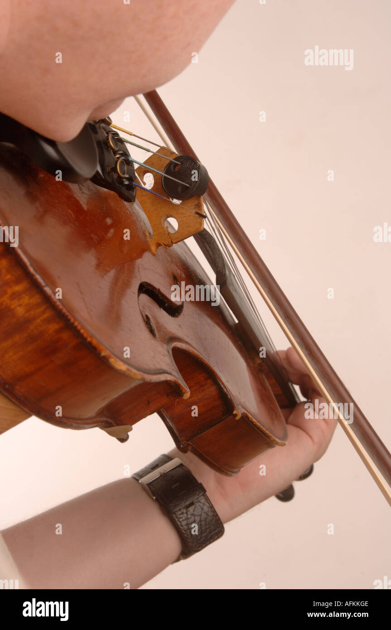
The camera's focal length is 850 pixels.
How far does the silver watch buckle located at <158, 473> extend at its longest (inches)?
1.0 inches
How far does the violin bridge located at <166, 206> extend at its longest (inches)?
1.7 inches
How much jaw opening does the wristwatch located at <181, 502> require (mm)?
24 millimetres
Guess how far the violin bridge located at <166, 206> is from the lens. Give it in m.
0.415 metres
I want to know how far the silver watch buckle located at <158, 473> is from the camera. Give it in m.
0.456 metres
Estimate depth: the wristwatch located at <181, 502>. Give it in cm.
43.9 centimetres
